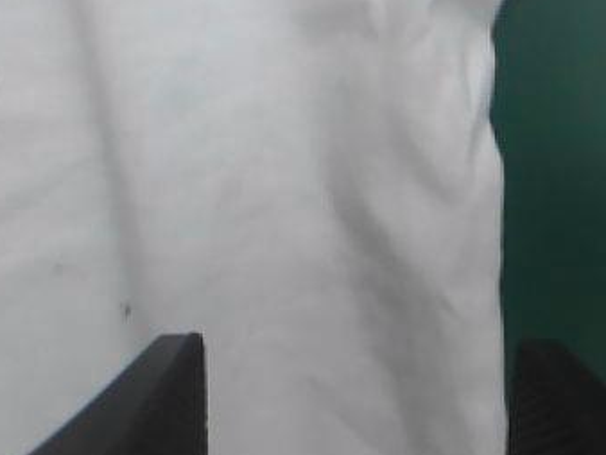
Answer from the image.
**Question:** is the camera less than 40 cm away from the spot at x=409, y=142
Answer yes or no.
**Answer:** Yes.

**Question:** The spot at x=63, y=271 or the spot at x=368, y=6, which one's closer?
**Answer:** The spot at x=368, y=6.

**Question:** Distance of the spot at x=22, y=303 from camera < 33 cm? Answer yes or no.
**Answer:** Yes.

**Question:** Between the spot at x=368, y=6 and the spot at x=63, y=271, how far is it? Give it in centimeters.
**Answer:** 8.3 cm.

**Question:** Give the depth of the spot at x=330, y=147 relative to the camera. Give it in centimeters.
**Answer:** 16.9 cm.

